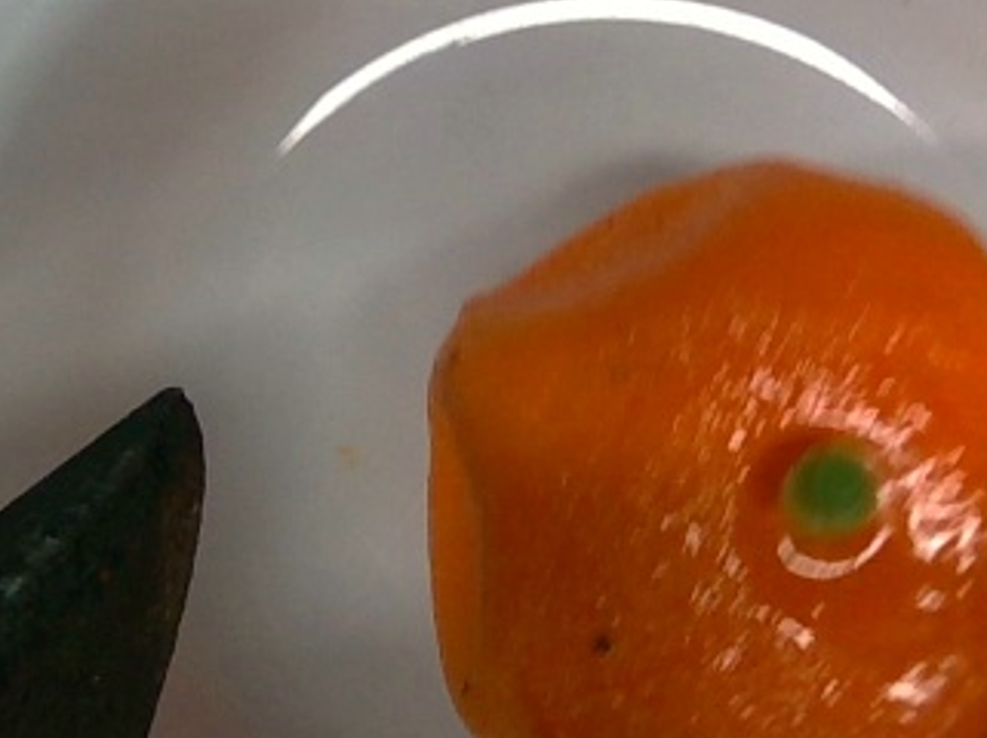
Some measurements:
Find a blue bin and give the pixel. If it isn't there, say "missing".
missing
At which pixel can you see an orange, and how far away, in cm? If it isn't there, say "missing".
x=773, y=539, 10.0 cm
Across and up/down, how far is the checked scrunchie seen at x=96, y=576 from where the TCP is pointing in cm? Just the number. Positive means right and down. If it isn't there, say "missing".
missing
